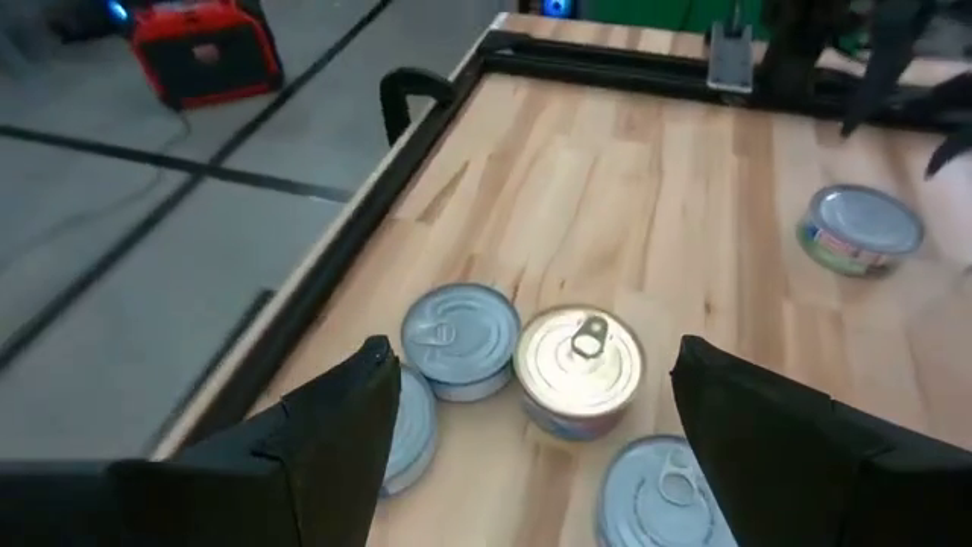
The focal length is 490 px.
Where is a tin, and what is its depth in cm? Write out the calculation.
Pixel: (460, 325)
Edges: (448, 400), (468, 284)
Size in pixels = √((468 - 448)² + (400 - 284)²) = 118 px
Actual size ≈ 9.0 cm
Depth = focal length × actual size / size in pixels = 490 × 9.0 / 118 = 37.4 cm
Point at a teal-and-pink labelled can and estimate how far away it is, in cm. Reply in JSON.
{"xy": [858, 228], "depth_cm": 41.2}
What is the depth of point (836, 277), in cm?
42.0
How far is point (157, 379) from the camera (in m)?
1.349
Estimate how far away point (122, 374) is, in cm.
136.1
